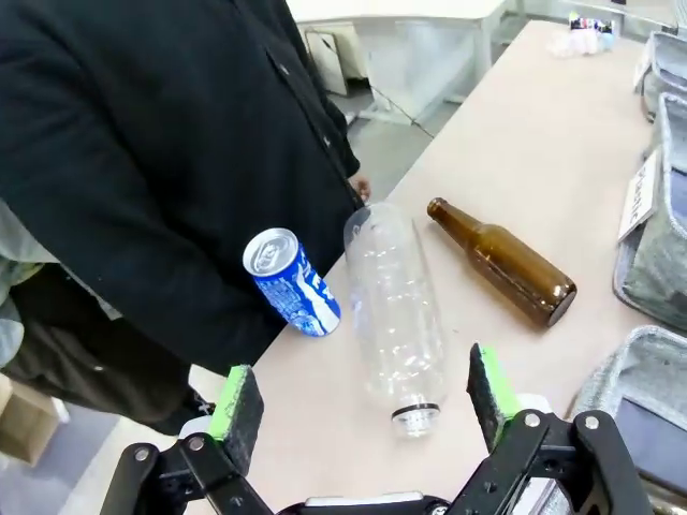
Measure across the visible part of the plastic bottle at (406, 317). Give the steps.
Actual span: about 7.6 cm
Edge pixels: (356, 329), (437, 311)
Span in pixels = sqrt((437 - 356)^2 + (329 - 311)^2) = 83 px
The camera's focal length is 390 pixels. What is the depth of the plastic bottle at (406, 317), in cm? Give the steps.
Distance from the camera = focal length * actual span / span in pixels = 390 * 7.6 / 83 = 35.7 cm
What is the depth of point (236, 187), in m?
0.38
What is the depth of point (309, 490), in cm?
32.0
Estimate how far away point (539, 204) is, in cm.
44.0
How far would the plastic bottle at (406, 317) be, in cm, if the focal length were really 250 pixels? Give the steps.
Distance from the camera = focal length * actual span / span in pixels = 250 * 7.6 / 83 = 22.9 cm
